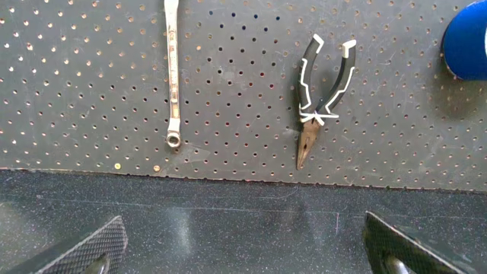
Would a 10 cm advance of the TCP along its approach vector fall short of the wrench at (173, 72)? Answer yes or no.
yes

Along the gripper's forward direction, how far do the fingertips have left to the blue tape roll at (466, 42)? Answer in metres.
It's 0.231 m.

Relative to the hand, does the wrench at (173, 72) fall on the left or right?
Left, no doubt.

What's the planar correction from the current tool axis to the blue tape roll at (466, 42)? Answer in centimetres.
The in-plane displacement from the gripper axis to the blue tape roll at (466, 42) amounts to 23.4 cm right and 4.8 cm up.

